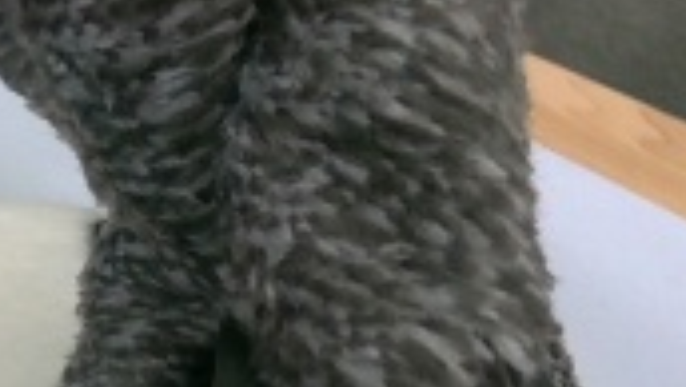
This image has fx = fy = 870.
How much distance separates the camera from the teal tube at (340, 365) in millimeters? No teal tube in view
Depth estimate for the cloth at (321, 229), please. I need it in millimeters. 79 mm
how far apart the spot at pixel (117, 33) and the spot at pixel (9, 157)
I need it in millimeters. 343 mm
